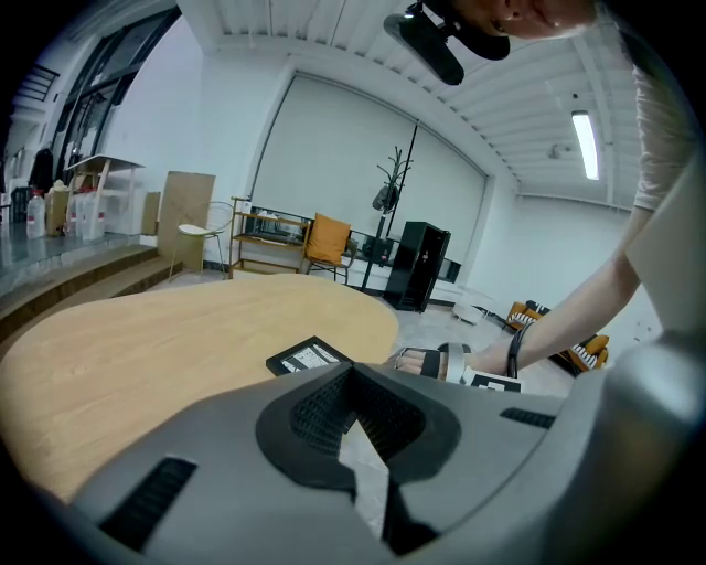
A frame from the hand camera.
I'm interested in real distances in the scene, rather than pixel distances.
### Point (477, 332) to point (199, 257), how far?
354.8 cm.

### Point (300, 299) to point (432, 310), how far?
238.5 cm.

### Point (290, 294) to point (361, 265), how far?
172.8 cm.

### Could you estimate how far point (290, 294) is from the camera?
49.9 cm.

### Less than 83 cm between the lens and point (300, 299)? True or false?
True.

